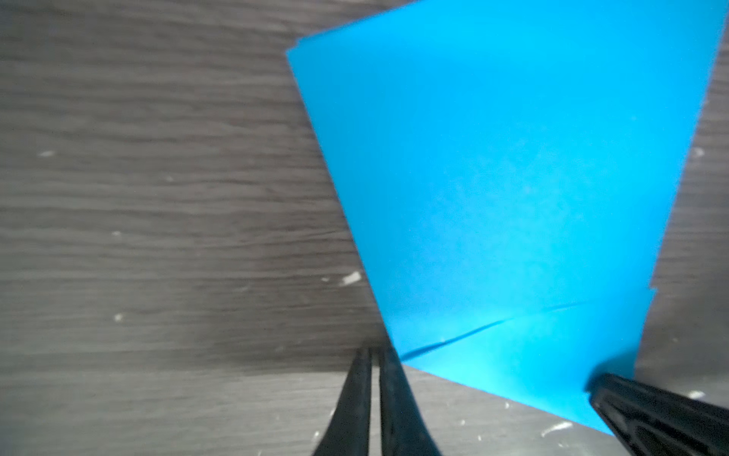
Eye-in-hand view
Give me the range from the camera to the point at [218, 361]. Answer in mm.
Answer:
90 millimetres.
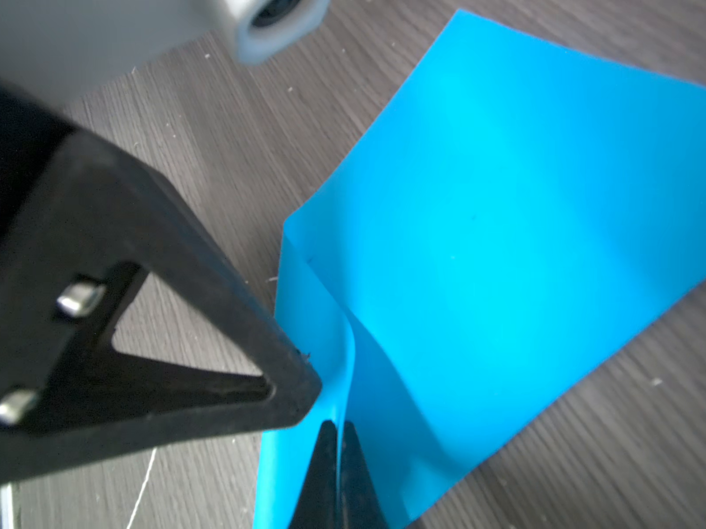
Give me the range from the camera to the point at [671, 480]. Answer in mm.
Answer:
68 millimetres.
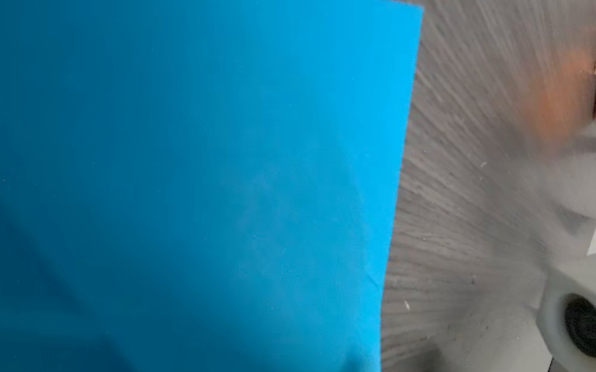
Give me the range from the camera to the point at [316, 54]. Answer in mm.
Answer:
63 millimetres.
